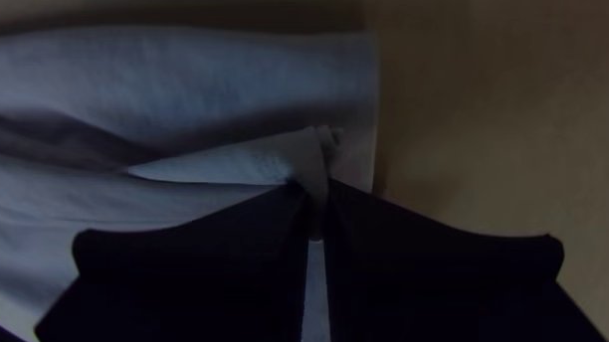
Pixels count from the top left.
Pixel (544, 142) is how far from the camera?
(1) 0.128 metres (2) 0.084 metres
(1)
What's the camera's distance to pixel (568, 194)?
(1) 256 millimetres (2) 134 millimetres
(2)
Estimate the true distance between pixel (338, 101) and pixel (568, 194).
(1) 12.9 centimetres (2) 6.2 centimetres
(1)
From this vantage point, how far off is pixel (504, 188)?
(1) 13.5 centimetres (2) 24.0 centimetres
(1)
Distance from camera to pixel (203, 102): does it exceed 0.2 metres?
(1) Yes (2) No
(2)
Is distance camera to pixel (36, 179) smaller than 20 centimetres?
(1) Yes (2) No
(1)
